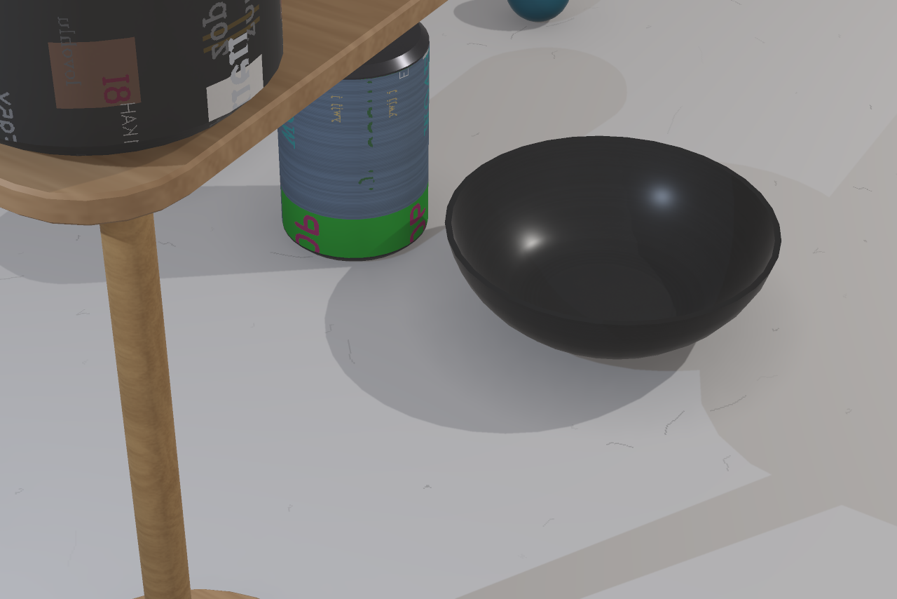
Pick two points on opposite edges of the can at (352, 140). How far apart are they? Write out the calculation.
Physical span: about 7.2 cm
Edge pixels: (278, 140), (428, 142)
Apparent span = sqrt((428 - 278)^2 + (142 - 140)^2) = 150 px
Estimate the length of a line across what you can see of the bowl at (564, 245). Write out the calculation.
Physical span: about 15.0 cm
Edge pixels: (447, 239), (778, 256)
Apparent span = sqrt((778 - 447)^2 + (256 - 239)^2) = 331 px
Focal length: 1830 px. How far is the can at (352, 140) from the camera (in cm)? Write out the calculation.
Distance from the camera = focal length * physical span / apparent span = 1830 * 7.2 / 150 = 87.8 cm
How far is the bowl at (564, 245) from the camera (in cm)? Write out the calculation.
Distance from the camera = focal length * physical span / apparent span = 1830 * 15.0 / 331 = 82.9 cm
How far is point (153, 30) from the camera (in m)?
0.379
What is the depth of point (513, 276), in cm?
88.3
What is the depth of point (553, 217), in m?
0.908
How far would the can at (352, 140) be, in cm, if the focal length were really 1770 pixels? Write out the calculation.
Distance from the camera = focal length * physical span / apparent span = 1770 * 7.2 / 150 = 85.0 cm
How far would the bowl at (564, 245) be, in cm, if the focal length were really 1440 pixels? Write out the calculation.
Distance from the camera = focal length * physical span / apparent span = 1440 * 15.0 / 331 = 65.3 cm
